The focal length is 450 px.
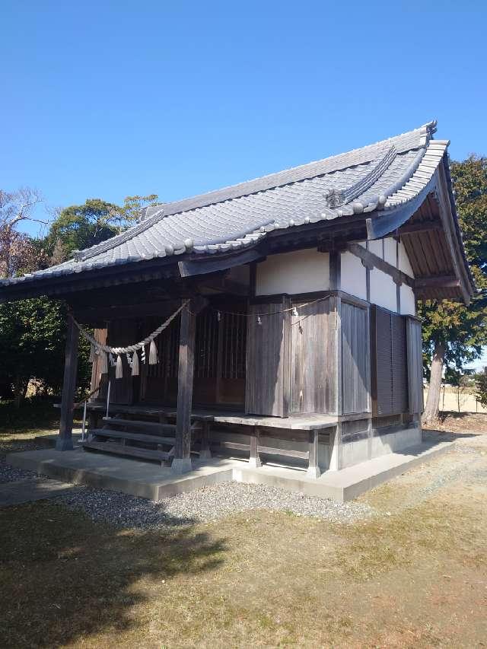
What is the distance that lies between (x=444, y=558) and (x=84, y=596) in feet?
10.5

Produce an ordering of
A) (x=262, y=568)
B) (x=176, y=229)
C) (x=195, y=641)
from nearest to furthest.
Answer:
(x=195, y=641) < (x=262, y=568) < (x=176, y=229)

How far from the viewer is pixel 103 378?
31.4ft

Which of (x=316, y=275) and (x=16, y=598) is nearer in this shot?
(x=16, y=598)

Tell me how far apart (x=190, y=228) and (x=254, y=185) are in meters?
2.71

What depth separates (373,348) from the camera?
8.27 metres

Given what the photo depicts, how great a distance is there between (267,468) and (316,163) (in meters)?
7.44

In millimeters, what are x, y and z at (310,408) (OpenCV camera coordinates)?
(1057, 1329, 7109)

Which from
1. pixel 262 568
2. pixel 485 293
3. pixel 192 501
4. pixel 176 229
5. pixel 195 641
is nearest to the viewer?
pixel 195 641

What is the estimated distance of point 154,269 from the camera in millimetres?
6273

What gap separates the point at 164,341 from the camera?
9.12 m

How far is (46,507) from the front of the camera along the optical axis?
5.44 m

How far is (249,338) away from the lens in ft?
24.9

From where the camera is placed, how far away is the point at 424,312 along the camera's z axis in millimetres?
17094

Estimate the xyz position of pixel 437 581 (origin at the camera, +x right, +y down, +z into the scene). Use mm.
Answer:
(1599, 2115, 3682)

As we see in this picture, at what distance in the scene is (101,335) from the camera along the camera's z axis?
10.2m

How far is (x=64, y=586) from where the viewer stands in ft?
11.1

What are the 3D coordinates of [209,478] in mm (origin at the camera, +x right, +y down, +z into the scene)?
(-483, 2203, 6387)

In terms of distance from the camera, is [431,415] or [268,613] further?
[431,415]

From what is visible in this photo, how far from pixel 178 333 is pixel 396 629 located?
6.70 metres

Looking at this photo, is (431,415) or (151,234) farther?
(431,415)

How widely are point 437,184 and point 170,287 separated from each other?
551cm

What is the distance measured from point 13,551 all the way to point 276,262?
18.2 feet
